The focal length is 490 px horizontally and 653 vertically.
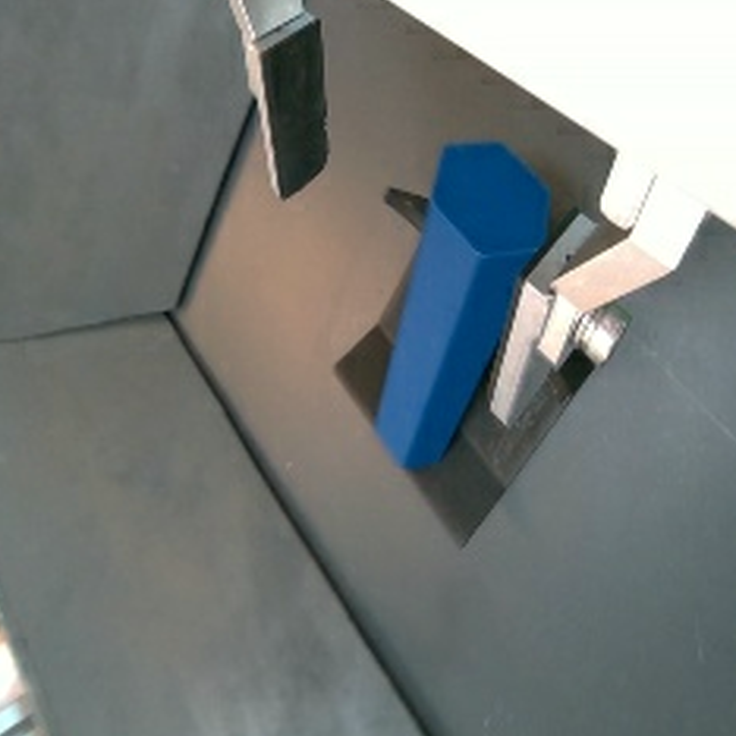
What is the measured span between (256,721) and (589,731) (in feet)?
0.739

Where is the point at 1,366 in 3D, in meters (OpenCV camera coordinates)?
(-0.338, -0.001, 0.451)

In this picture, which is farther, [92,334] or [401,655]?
[92,334]

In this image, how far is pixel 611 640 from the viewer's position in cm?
28.8

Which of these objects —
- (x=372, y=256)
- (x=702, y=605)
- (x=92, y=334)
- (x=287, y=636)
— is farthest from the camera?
(x=92, y=334)

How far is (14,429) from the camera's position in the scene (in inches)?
16.91

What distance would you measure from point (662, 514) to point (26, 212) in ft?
1.628

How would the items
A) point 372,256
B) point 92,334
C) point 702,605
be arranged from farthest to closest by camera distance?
point 92,334 > point 372,256 > point 702,605

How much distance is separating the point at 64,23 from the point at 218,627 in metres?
0.353

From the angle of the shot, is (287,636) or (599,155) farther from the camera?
(287,636)

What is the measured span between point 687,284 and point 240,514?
1.096 ft

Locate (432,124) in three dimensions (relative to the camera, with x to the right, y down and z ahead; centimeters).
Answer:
(4.2, -11.9, 31.6)

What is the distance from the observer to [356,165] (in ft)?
1.142

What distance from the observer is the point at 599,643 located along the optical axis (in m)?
0.292

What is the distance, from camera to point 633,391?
27.0cm

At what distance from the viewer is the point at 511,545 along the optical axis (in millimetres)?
316

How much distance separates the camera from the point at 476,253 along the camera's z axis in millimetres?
177

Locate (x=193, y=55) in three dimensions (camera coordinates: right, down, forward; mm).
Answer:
(-131, -177, 366)

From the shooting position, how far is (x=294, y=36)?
13.9 centimetres

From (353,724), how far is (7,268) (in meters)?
0.409

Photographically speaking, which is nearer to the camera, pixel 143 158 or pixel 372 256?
pixel 372 256

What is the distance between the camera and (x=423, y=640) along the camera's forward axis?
35.8 centimetres

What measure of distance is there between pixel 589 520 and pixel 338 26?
29.8 cm
